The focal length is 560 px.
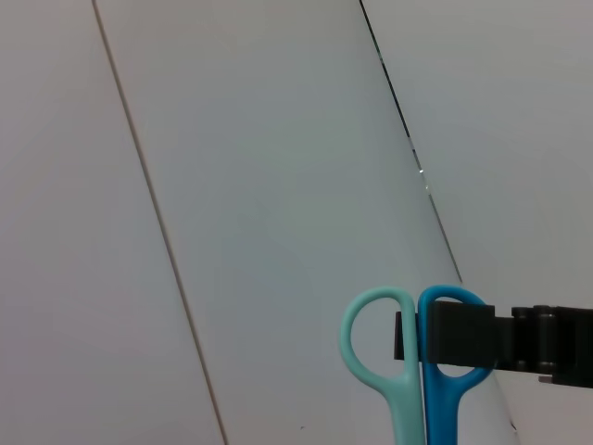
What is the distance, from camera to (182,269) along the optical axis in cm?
45.5

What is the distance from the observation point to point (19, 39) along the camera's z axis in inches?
16.59

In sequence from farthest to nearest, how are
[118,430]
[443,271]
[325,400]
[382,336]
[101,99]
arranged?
[443,271] > [382,336] > [325,400] > [101,99] > [118,430]

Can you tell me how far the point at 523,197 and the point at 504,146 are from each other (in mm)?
64

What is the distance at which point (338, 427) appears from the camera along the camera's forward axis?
0.516 meters

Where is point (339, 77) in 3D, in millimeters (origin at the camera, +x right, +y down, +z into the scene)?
(60, -178, 682)

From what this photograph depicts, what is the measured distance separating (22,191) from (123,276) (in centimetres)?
9.0

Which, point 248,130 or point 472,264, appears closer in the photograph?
point 248,130

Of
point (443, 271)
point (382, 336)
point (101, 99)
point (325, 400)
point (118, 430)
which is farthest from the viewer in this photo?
point (443, 271)

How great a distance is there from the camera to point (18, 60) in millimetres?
415

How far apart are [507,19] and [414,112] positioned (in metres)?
0.150

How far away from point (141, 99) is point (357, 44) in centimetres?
35.0

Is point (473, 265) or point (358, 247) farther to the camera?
point (473, 265)

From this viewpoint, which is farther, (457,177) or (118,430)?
(457,177)

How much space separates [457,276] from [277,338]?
12.63 inches

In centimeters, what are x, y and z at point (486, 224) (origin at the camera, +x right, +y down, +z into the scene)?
(24.0, 0.0, 69.4)

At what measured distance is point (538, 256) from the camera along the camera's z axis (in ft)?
2.163

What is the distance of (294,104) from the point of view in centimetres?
61.0

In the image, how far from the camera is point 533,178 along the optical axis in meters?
0.653

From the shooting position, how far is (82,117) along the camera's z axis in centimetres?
43.5

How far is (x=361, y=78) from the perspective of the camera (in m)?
0.712

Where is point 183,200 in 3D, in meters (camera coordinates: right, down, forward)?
(-0.089, -0.020, 0.475)

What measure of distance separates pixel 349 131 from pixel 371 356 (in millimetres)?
260
